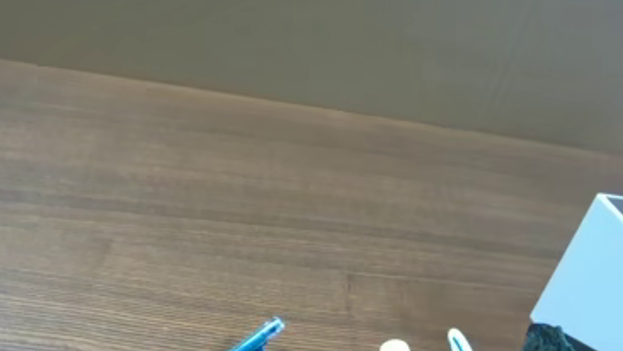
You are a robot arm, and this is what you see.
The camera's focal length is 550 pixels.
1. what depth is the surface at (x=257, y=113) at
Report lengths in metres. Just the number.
0.59
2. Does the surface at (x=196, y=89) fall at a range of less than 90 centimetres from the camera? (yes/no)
yes
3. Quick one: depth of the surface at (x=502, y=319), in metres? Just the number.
0.39
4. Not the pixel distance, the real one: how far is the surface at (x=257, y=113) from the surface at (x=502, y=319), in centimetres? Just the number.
32
